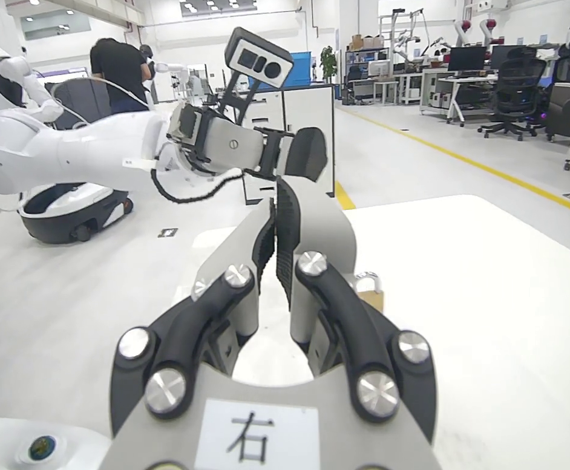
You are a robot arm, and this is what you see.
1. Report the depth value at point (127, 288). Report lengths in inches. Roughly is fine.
around 71 in
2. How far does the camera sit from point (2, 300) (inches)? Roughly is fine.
around 68 in
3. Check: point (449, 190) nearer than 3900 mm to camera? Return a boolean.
true
